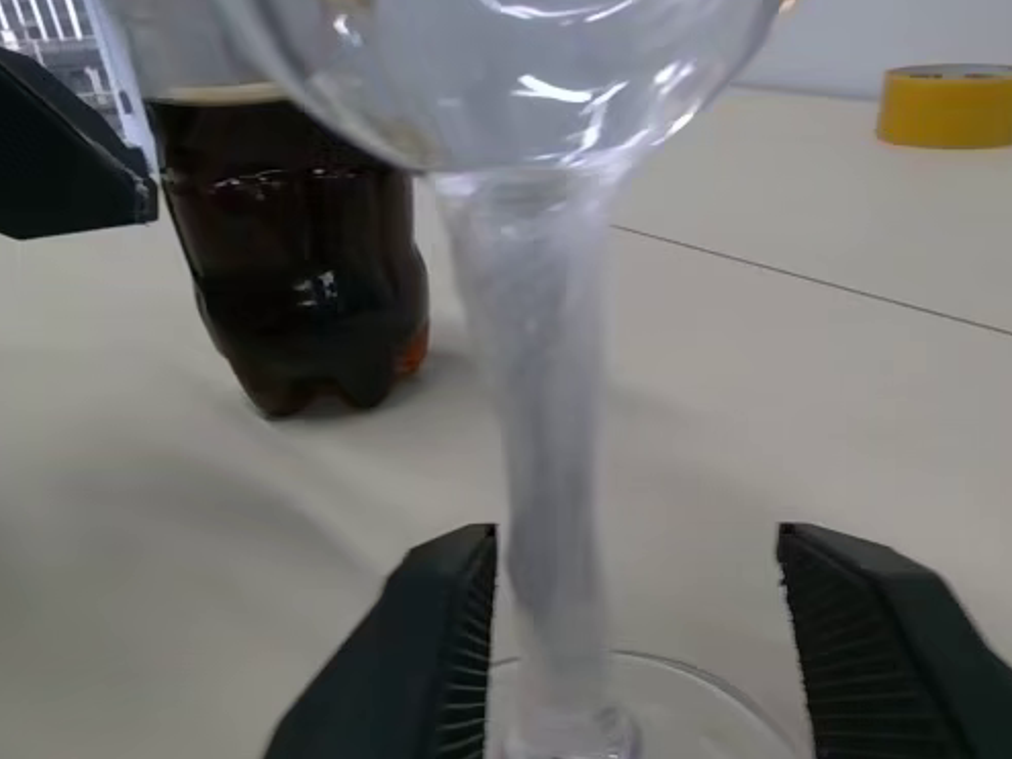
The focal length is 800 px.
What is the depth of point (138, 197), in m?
0.119
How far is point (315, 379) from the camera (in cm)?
23.6
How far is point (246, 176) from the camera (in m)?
0.202
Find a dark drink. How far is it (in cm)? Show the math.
Pixel: (291, 221)
Endpoints: (191, 266), (411, 221)
Size in the image = sqrt((411 - 191)**2 + (266 - 221)**2) = 225 px
Real size ~ 6.3 cm
Depth = focal length * real size / size in the image = 800 * 6.3 / 225 = 22.4 cm
